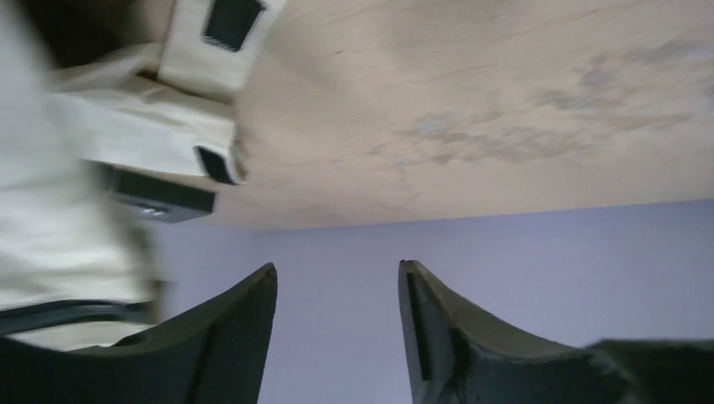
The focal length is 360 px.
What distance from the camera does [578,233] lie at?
15.35 inches

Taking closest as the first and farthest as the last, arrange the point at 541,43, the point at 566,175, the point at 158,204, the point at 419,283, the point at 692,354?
the point at 692,354, the point at 419,283, the point at 541,43, the point at 566,175, the point at 158,204

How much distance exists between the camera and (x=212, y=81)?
0.637ft

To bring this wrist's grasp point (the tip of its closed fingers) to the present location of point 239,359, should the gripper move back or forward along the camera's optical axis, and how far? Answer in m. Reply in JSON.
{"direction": "back", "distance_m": 0.052}

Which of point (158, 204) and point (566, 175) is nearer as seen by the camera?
point (566, 175)

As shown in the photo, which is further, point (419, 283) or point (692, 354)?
point (419, 283)

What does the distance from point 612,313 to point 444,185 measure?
208 millimetres

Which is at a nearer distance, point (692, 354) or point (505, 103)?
point (692, 354)

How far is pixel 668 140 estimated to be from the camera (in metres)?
0.236

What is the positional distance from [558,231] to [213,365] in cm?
40.9

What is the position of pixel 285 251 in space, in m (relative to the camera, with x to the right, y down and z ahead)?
(-0.146, 0.092, 0.700)

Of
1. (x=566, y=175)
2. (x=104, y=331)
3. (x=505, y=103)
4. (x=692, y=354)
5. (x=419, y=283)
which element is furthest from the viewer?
(x=566, y=175)

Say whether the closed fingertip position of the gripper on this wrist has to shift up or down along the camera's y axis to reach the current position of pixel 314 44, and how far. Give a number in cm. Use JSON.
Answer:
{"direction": "up", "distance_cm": 9.7}

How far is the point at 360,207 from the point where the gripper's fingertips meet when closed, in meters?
0.317

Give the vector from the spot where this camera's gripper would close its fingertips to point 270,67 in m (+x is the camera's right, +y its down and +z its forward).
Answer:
(-0.039, -0.094, 0.036)

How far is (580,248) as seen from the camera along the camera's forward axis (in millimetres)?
384

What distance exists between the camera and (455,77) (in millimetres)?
185

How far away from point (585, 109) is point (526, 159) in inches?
3.02

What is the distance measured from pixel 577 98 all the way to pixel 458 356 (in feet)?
0.594

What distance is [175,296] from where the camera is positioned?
649mm

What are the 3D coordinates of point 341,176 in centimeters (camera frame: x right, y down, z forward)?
(-1.9, -2.6, 34.5)

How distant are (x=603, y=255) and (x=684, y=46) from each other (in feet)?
0.884

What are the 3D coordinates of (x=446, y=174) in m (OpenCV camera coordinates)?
(0.076, -0.026, 0.323)

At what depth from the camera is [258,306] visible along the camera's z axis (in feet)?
0.372

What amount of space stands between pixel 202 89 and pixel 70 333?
17.5 cm

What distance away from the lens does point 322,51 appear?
6.72 inches

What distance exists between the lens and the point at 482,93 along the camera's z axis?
0.198 metres
